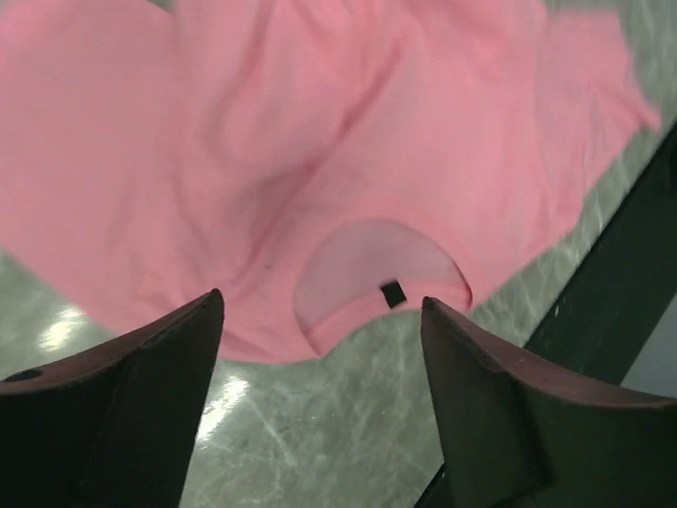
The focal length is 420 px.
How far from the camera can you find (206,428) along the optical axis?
0.991 ft

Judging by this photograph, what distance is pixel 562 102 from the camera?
1.237 feet

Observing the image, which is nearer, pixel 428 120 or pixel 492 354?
pixel 492 354

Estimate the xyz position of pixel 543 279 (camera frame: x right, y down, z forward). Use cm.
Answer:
(19.2, 2.2, 38.4)

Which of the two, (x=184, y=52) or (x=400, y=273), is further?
(x=400, y=273)

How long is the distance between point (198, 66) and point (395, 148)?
15.6 centimetres

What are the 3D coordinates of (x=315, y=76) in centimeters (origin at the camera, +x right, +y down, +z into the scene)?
(-1.6, -13.4, 30.7)

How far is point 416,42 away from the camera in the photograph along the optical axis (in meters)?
0.329

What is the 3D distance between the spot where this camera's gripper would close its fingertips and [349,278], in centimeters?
17.8

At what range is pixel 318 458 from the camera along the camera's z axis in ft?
1.085

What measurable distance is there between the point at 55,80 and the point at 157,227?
0.355ft

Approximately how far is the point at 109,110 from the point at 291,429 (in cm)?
26.2

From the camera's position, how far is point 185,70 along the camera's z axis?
0.280m

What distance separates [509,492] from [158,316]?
0.860ft

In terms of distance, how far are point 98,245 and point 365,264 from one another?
0.190 metres

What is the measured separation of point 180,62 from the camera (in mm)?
278

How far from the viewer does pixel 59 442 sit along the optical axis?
0.210 feet

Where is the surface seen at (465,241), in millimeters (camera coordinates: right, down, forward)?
(111, -13, 356)

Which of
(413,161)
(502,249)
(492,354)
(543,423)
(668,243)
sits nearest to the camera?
(543,423)

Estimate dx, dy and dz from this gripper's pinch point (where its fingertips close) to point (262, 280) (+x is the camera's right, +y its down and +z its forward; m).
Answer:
(-0.049, 0.000, 0.157)

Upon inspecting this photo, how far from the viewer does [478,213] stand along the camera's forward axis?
1.175 ft

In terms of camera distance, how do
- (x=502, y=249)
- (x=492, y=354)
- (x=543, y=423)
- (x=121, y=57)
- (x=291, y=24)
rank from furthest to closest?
(x=502, y=249) → (x=291, y=24) → (x=121, y=57) → (x=492, y=354) → (x=543, y=423)

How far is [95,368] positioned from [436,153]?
311 millimetres

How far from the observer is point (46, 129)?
258 mm

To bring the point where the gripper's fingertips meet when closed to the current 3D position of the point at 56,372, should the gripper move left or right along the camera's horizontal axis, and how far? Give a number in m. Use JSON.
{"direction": "left", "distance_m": 0.047}

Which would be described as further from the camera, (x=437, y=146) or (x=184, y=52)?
(x=437, y=146)

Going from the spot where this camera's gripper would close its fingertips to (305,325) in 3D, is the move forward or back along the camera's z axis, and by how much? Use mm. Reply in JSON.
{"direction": "forward", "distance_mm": 170}
